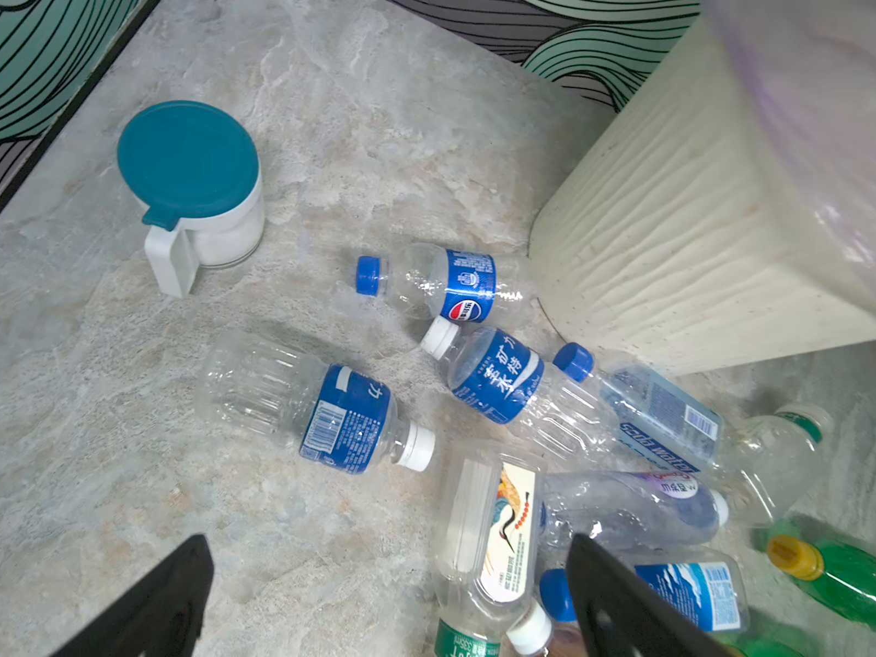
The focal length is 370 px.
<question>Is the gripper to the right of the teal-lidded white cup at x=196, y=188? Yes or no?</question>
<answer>Yes</answer>
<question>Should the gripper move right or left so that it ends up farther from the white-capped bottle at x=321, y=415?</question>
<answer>right</answer>
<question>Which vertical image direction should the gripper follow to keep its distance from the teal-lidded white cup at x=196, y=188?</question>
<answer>down</answer>
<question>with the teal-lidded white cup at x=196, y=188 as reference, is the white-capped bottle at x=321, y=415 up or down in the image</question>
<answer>down</answer>
